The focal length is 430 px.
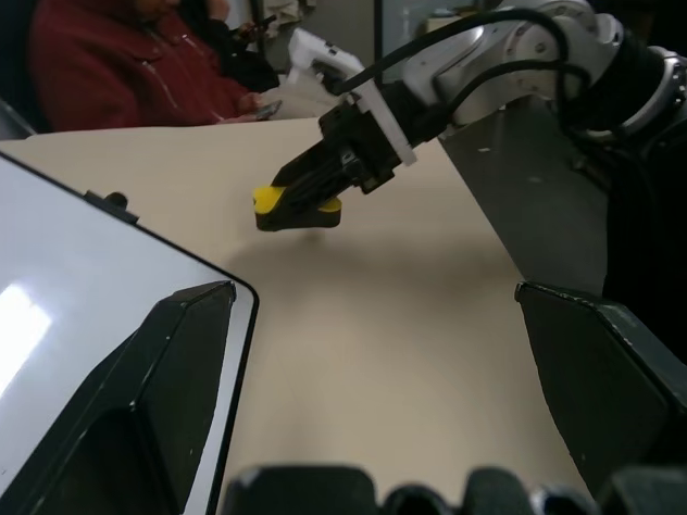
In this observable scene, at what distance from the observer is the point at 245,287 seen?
0.295 m

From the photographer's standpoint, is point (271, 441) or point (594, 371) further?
point (271, 441)

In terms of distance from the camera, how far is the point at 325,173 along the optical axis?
0.996 feet

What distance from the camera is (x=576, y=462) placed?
78 millimetres

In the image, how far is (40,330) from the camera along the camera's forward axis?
0.625ft

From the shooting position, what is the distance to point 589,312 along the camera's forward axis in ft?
0.246

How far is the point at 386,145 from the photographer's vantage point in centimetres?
29.3

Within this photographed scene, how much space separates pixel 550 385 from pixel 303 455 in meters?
0.161

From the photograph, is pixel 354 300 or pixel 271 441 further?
pixel 354 300

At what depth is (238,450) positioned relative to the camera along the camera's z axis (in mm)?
217

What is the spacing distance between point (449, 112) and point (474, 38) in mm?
45

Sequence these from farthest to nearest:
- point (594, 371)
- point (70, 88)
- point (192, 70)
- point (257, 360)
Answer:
point (192, 70) → point (70, 88) → point (257, 360) → point (594, 371)

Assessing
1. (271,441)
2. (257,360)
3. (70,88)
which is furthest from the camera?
(70,88)

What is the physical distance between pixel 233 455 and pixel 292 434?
1.24 inches

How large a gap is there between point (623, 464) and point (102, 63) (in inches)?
39.45

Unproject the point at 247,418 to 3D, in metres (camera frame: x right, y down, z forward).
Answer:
(-0.052, 0.088, 0.232)

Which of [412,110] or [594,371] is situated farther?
[412,110]

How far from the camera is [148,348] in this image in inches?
2.59

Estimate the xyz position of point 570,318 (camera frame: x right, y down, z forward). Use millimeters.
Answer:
(43, 12, 81)

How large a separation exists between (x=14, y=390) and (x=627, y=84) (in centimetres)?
36.5

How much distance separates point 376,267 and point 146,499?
0.278 m

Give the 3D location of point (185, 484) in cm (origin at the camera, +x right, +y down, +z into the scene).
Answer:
(-2.7, 3.8, 7.1)

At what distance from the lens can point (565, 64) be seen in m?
0.254
